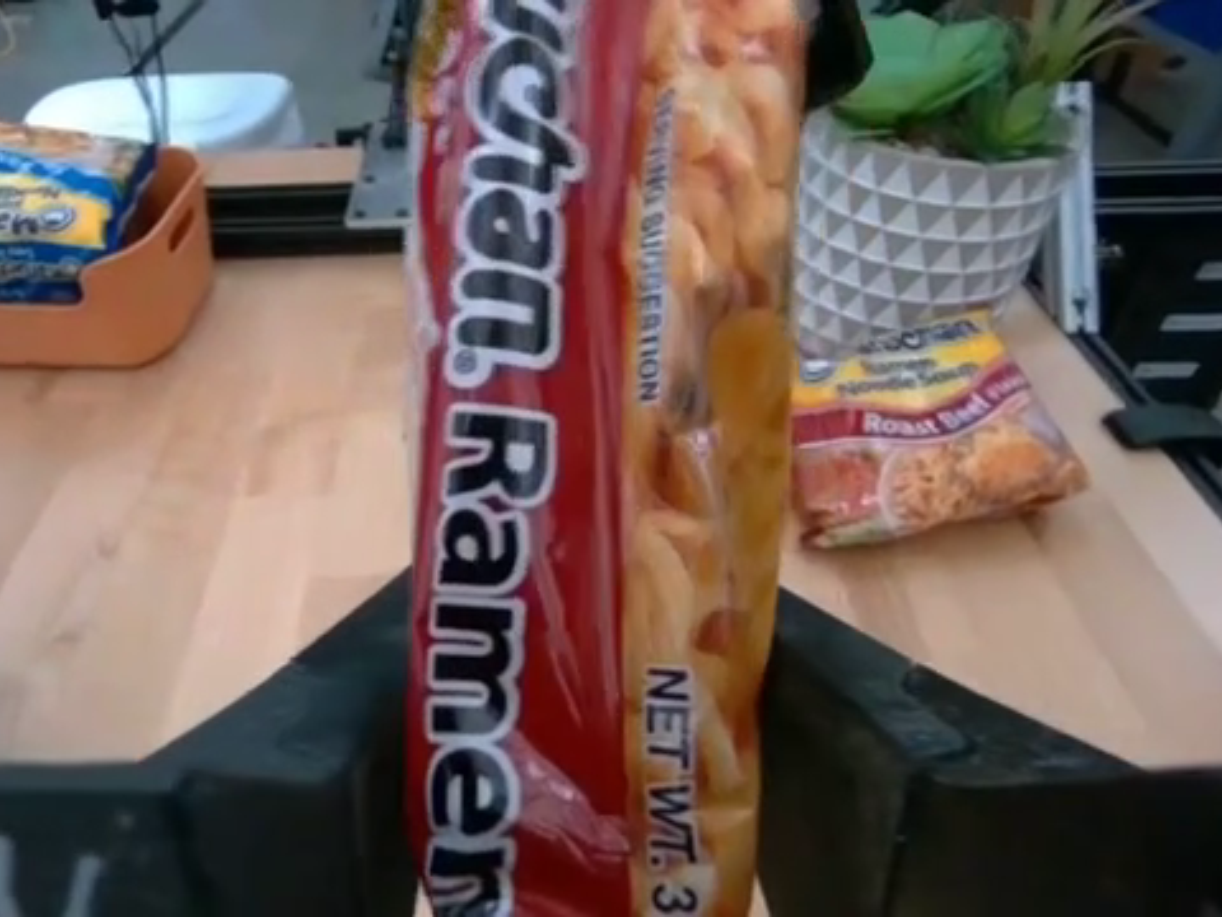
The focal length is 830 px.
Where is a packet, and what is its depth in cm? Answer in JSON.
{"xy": [604, 143], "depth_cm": 6.7}
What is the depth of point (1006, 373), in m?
0.38
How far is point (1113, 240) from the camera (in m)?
0.57
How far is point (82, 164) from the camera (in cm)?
44.8
